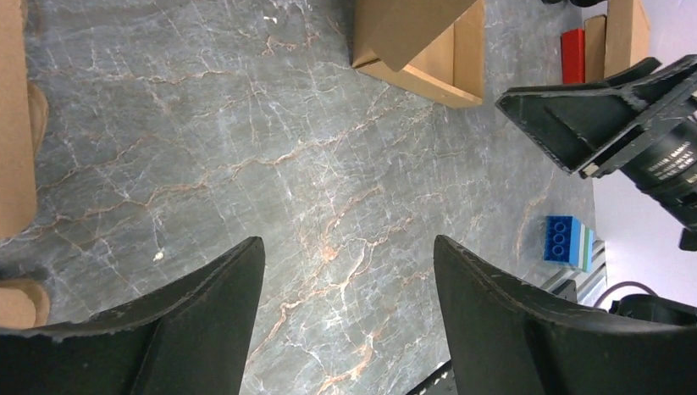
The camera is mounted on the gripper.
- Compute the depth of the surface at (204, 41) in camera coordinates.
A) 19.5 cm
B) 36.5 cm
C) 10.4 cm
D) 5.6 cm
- A)
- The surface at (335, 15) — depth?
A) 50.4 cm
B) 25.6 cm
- B)
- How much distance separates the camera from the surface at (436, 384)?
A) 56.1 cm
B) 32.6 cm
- B)
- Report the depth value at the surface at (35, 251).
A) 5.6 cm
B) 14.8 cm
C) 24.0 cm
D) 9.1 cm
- B)
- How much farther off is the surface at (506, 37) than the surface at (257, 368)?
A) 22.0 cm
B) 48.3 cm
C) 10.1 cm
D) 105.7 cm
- A)
